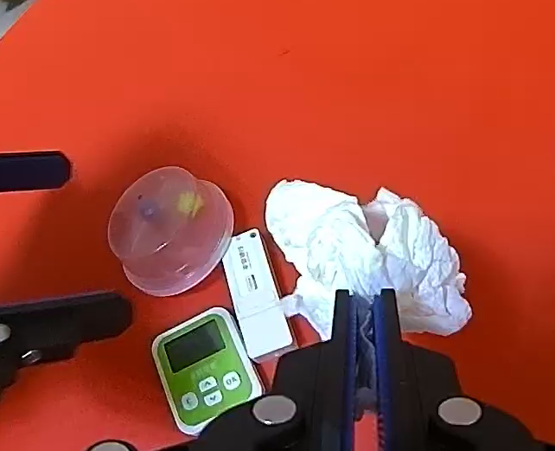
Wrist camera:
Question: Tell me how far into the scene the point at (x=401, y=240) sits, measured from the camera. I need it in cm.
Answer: 12.7 centimetres

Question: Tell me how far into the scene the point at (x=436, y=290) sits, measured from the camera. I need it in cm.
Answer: 12.7 centimetres

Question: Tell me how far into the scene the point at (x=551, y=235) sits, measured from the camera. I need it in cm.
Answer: 20.0 centimetres

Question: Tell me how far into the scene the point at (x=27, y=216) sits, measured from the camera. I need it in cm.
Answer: 29.7 centimetres

